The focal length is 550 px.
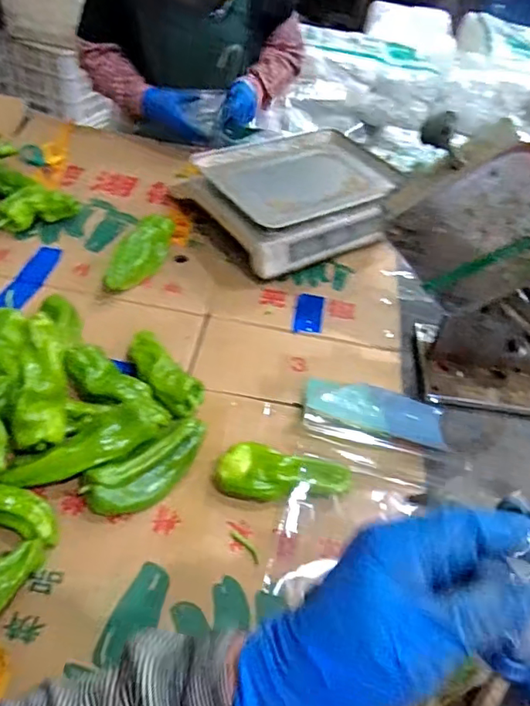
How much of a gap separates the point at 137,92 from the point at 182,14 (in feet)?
0.541

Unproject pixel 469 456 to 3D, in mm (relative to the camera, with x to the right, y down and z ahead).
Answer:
(256, 130, 687)

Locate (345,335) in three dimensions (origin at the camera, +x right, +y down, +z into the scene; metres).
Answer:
(0.122, -0.026, 0.828)

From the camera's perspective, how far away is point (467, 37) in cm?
226.1

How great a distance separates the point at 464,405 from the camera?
0.746 meters

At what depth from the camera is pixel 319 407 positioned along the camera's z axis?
0.706 m

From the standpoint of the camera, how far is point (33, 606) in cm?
51.2

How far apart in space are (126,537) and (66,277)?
0.461 m

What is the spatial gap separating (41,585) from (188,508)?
0.159m

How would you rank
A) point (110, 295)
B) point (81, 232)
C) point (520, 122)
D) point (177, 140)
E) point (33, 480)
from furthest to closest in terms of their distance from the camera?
point (520, 122), point (177, 140), point (81, 232), point (110, 295), point (33, 480)

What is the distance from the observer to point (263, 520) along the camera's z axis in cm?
60.4

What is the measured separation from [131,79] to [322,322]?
2.122 ft

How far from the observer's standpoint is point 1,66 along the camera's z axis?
2255 mm

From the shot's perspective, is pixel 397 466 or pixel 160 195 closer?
pixel 397 466

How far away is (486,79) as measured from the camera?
1.808 m

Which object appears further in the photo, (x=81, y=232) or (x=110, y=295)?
(x=81, y=232)

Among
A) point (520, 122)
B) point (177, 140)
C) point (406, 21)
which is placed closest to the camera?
point (177, 140)

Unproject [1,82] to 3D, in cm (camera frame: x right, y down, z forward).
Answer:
(-111.0, -114.3, 231.5)

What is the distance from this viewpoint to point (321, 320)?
0.840m

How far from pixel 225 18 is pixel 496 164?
2.423 feet

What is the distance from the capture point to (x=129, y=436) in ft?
1.944

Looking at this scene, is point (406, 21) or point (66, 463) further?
point (406, 21)

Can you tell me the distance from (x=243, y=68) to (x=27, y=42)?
151.8cm
